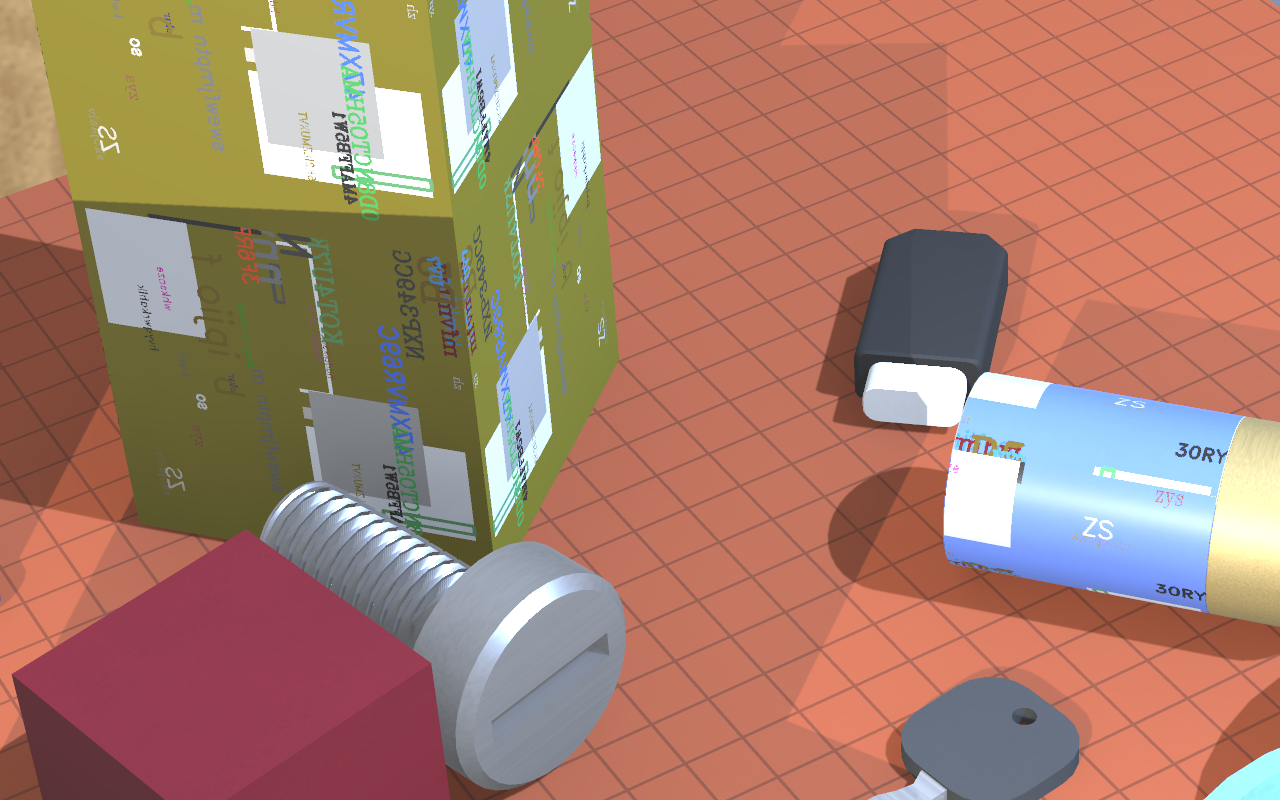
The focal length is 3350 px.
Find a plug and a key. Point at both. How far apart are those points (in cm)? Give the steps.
Plug: at (930, 325), depth ≈ 60.5 cm
Key: at (987, 745), depth ≈ 53.2 cm
Gap across the image ≈ 6.8 cm
Depth gap = 60.5 − 53.2 = 7.3 cm
Distance = √(gap across the image² + depth gap²) = √(6.8² + 7.3²) = 10.0 cm
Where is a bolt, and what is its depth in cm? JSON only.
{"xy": [476, 628], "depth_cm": 51.4}
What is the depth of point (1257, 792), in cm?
37.2
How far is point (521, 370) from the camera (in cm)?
56.7
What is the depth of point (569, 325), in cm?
58.8
